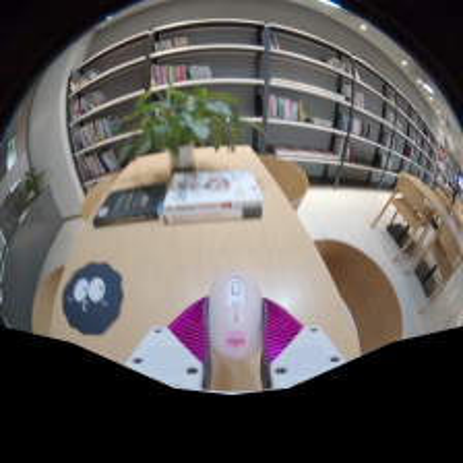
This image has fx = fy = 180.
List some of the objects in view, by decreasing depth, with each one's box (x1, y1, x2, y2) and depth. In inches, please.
1. white book: [275, 147, 296, 157], 71.3 in
2. white book: [101, 149, 120, 172], 65.3 in
3. wooden chair: [260, 155, 308, 211], 33.1 in
4. wooden chair: [81, 176, 118, 221], 29.2 in
5. white book: [163, 169, 263, 213], 20.2 in
6. black book: [93, 184, 167, 227], 19.8 in
7. green potted plant: [118, 85, 242, 169], 17.7 in
8. wooden table: [50, 147, 360, 391], 14.5 in

